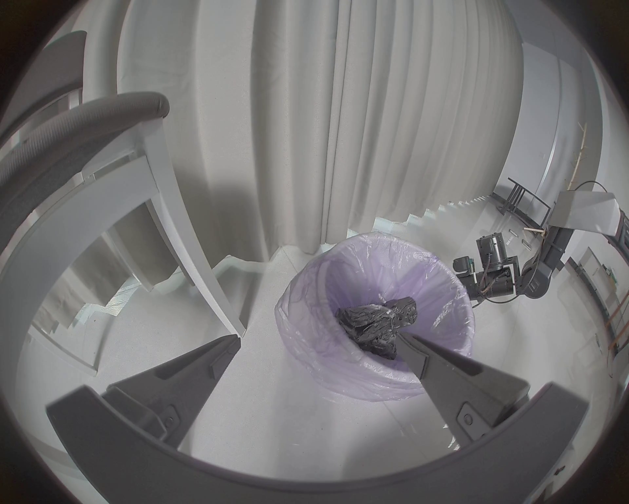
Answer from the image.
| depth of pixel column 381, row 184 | 55.2 cm |
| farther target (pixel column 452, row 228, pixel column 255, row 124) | pixel column 452, row 228 |
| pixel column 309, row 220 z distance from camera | 49.0 cm |
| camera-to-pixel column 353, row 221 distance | 65.3 cm |
